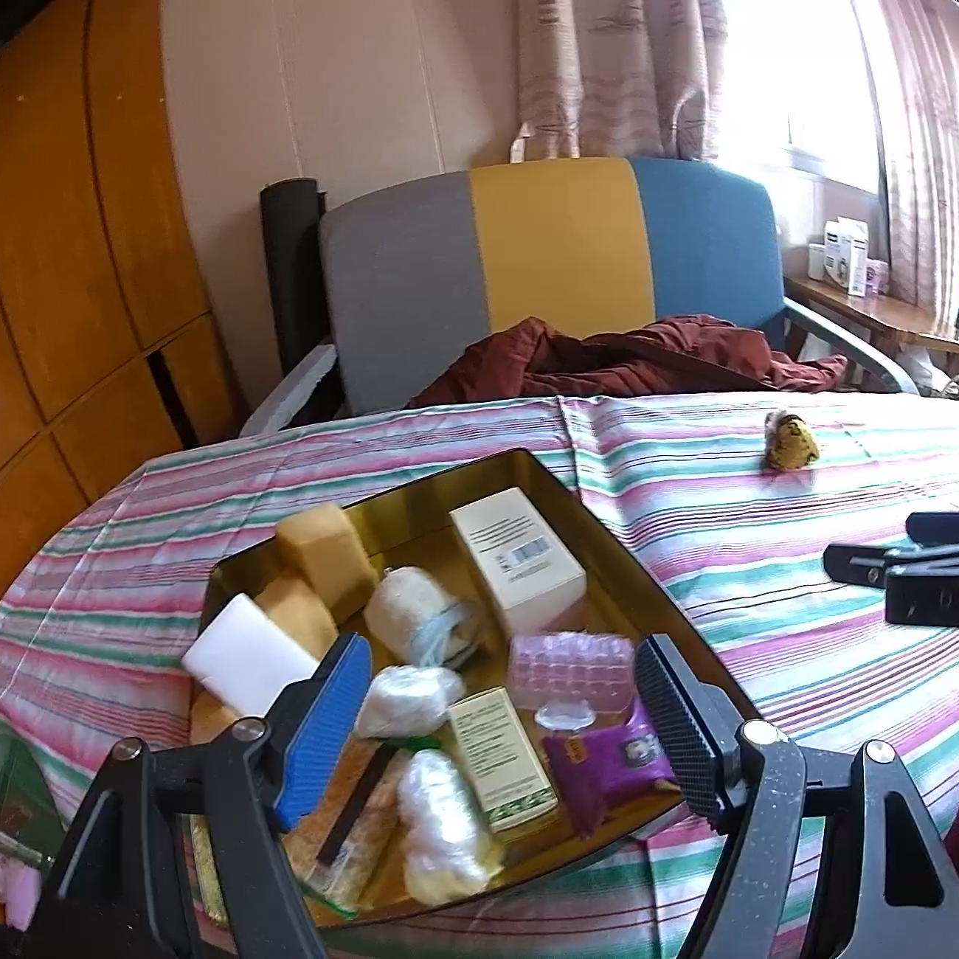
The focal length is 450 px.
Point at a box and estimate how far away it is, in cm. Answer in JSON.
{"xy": [535, 580], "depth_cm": 24.9}
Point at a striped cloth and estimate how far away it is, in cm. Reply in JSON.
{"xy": [785, 614], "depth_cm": 25.9}
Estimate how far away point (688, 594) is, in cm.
28.7
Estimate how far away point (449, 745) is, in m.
0.22
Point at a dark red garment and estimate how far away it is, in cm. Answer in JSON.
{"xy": [679, 354], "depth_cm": 58.6}
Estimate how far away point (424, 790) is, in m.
0.17
